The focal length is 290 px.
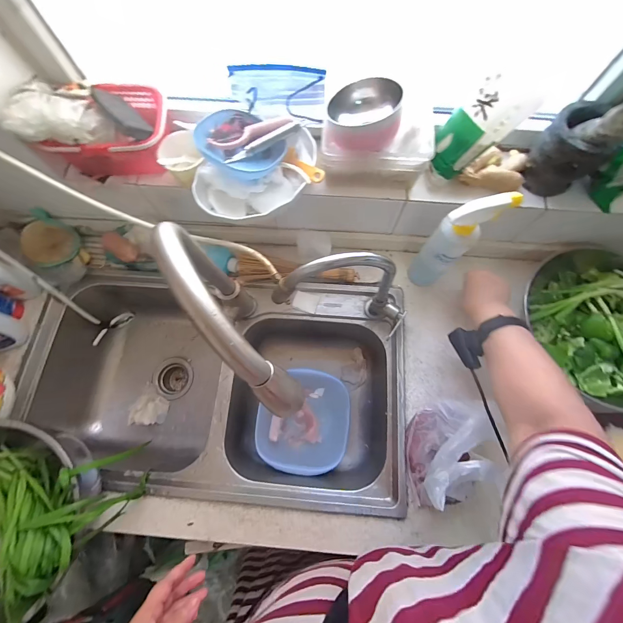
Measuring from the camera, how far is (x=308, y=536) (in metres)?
0.500

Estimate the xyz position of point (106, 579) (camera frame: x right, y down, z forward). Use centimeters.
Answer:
(-65.4, 85.5, 92.2)

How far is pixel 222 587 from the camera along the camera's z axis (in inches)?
38.53

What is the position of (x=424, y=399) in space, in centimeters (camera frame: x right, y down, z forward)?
(21.9, 17.0, 56.0)

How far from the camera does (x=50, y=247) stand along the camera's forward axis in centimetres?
66.6

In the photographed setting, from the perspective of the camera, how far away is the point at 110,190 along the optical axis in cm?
59.0

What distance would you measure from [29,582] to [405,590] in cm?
46.5

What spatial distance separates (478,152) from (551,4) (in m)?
0.291

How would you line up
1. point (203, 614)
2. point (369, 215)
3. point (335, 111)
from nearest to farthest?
1. point (335, 111)
2. point (369, 215)
3. point (203, 614)

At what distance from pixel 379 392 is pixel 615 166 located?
1.897 ft

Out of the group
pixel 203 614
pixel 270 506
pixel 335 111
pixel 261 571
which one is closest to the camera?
pixel 335 111

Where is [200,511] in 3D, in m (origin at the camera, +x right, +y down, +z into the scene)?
(-0.197, 0.357, 0.515)

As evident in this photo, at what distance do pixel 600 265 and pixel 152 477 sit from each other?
40.12 inches

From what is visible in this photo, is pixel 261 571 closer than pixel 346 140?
No

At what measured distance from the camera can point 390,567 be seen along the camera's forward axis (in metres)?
0.298

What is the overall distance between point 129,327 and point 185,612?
0.649 metres

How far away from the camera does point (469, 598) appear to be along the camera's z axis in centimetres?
23.9

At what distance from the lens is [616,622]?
165 millimetres

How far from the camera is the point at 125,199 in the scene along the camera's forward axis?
608 millimetres

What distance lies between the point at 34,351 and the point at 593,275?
119.7 cm

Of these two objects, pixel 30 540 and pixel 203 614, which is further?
pixel 203 614

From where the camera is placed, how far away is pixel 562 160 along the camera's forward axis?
0.469 meters
